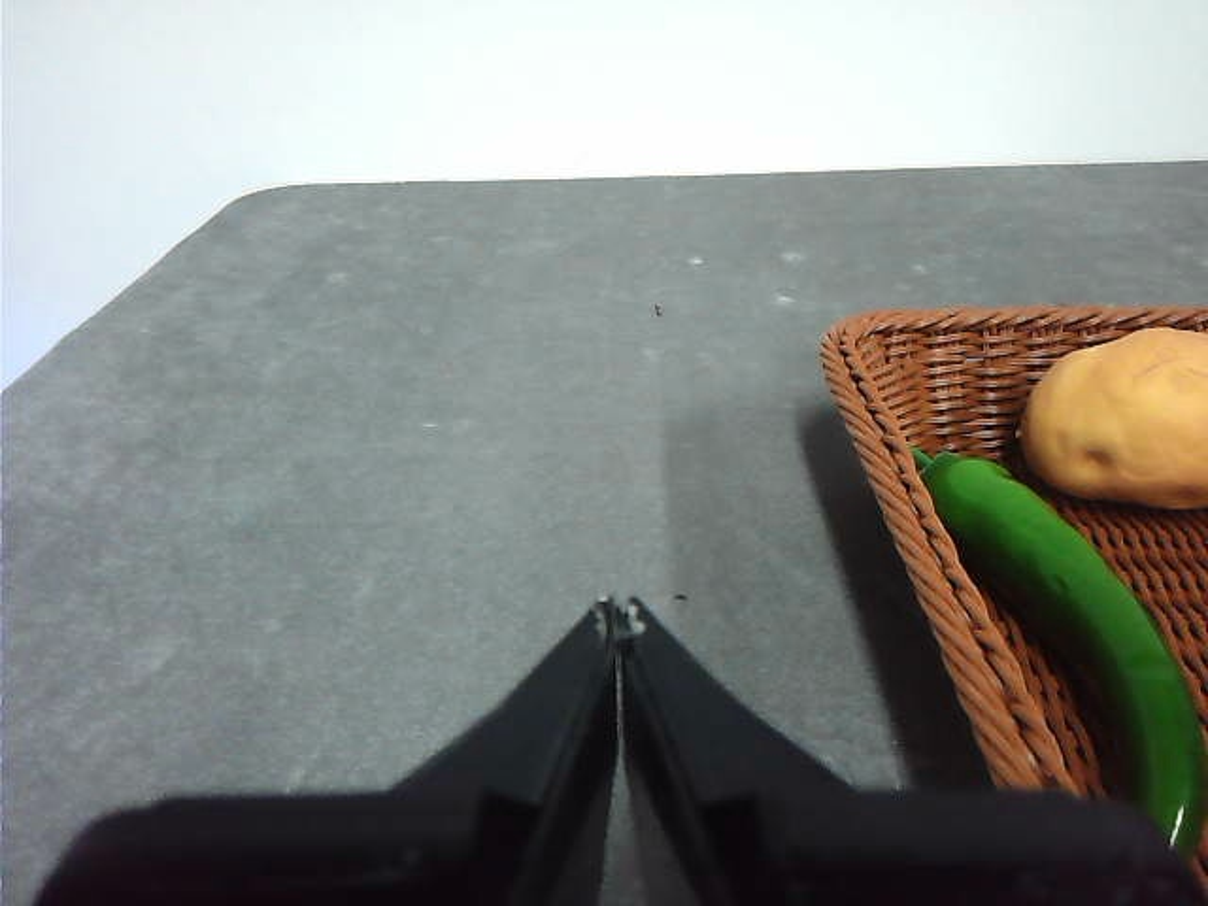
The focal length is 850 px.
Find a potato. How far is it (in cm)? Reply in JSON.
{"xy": [1131, 421], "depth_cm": 29.1}
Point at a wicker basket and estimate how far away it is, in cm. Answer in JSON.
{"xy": [888, 433], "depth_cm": 27.7}
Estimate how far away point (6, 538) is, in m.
0.344
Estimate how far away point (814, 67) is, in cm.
71.1
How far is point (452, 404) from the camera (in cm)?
42.6
